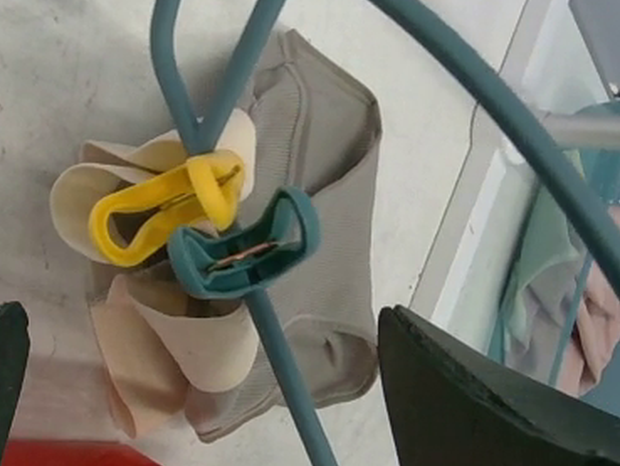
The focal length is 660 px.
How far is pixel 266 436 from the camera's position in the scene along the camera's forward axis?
380mm

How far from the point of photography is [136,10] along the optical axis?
0.264 meters

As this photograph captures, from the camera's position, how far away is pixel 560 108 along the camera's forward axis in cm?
64.0

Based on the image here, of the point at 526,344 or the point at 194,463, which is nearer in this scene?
the point at 194,463

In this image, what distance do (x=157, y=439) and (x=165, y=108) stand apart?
15.7cm

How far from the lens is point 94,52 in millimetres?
252

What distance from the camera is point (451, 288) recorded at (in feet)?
1.604

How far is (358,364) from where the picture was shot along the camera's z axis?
41.5 cm

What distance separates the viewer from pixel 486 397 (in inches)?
3.73

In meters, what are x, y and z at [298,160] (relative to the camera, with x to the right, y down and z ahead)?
(-0.007, -0.037, 0.347)

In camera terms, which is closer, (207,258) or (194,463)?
(207,258)

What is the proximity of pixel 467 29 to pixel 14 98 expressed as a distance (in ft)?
1.138

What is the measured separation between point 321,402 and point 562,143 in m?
0.256

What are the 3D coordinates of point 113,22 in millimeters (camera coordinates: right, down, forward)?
(-78, -84, 256)

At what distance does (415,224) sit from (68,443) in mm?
283

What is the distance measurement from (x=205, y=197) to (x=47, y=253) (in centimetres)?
12.1

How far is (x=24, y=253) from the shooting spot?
0.793ft

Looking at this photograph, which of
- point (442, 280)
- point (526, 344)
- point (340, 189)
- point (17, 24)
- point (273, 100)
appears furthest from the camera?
point (526, 344)

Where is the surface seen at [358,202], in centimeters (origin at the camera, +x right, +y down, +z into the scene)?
(2.7, -1.7, 38.5)

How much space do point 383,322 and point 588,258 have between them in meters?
0.450

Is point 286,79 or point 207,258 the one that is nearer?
point 207,258

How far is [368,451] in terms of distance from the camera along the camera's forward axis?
475 millimetres

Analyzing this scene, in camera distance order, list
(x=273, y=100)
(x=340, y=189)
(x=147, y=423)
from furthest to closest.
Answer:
1. (x=340, y=189)
2. (x=273, y=100)
3. (x=147, y=423)
